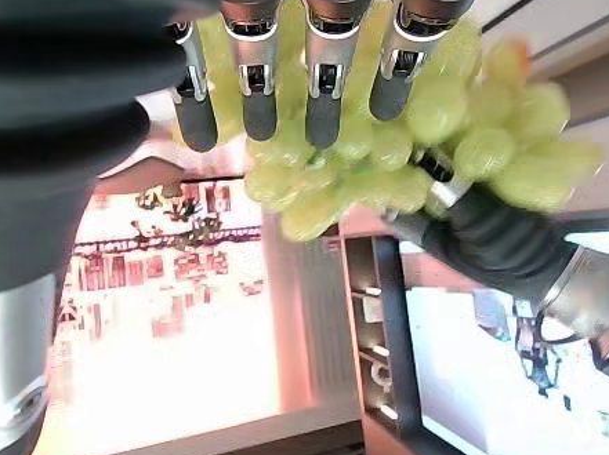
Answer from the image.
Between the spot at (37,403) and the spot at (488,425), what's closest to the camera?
the spot at (37,403)
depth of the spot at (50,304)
0.108 m
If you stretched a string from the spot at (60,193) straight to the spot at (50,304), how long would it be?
0.054 m
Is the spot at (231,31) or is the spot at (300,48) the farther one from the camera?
the spot at (300,48)
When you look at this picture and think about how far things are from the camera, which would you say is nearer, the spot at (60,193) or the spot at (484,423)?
the spot at (60,193)
